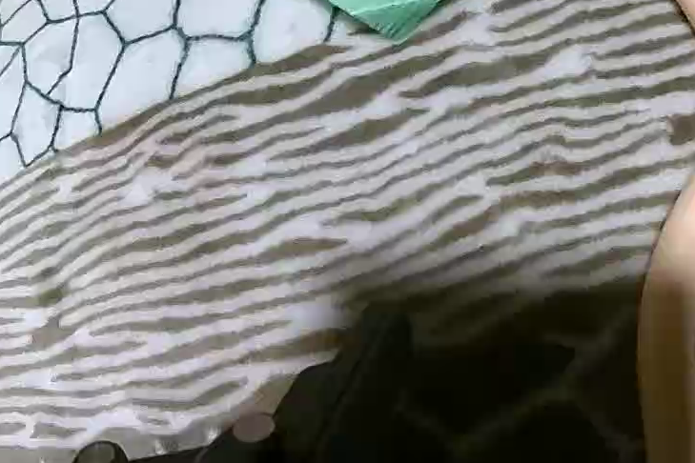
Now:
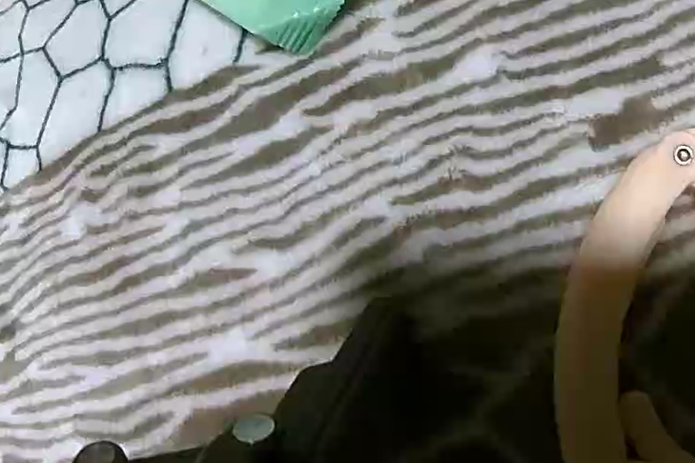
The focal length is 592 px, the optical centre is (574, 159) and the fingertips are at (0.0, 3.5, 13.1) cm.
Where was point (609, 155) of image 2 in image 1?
[685, 151]
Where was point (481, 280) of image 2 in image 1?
[571, 256]
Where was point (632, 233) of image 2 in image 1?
out of view
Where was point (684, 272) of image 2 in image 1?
out of view
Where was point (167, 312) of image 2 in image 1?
[246, 280]
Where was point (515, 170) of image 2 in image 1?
[602, 159]
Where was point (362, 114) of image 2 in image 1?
[458, 100]
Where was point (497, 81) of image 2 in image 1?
[586, 78]
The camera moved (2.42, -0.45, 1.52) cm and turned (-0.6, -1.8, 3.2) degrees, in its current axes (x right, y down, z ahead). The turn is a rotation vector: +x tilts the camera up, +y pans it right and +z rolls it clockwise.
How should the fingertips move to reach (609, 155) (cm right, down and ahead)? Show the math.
Match in image 1: (685, 151)
Lens distortion: small
Without the rotation = (685, 151) rotated by (0.6, 1.8, -3.2) degrees = (704, 138)
Disparity in x = 704 - 609 = 95 px
Pixels from centre = 704 - 574 = 130 px
Depth = (focal length * move right - pixels from centre * move ahead) / disparity = (592 * 2.42 - 130 * 1.52) / 95 = (1432.64 - 197.6) / 95 = 1235.04 / 95 = 13.0 cm
Right of the camera = (x - centre x) * depth / focal length = (609 - 574) * 13.0 / 592 = 0.8 cm
Down from the camera = (y - centre y) * depth / focal length = (155 - 159) * 13.0 / 592 = -0.1 cm
Offset = (right, down, depth) - fingertips = (0.8, -0.1, 13.0) - (0.0, 3.5, 13.1) = (0.8, -3.6, -0.1) cm
Between the fingers? no
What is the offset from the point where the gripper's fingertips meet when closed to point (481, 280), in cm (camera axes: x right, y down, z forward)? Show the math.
Match in image 1: (571, 256)
Lens distortion: small
Without the rotation = (571, 256) rotated by (0.6, 1.8, -3.2) degrees = (595, 249)
Disparity in x = 595 - 481 = 114 px
Pixels from centre = 595 - 574 = 21 px
Depth = (focal length * move right - pixels from centre * move ahead) / disparity = (592 * 2.42 - 21 * 1.52) / 114 = (1432.64 - 31.92) / 114 = 1400.72 / 114 = 12.3 cm
Right of the camera = (x - centre x) * depth / focal length = (481 - 574) * 12.3 / 592 = -1.9 cm
Down from the camera = (y - centre y) * depth / focal length = (280 - 159) * 12.3 / 592 = 2.5 cm
Offset = (right, down, depth) - fingertips = (-1.9, 2.5, 12.3) - (0.0, 3.5, 13.1) = (-1.9, -1.0, -0.8) cm
Between the fingers? maybe
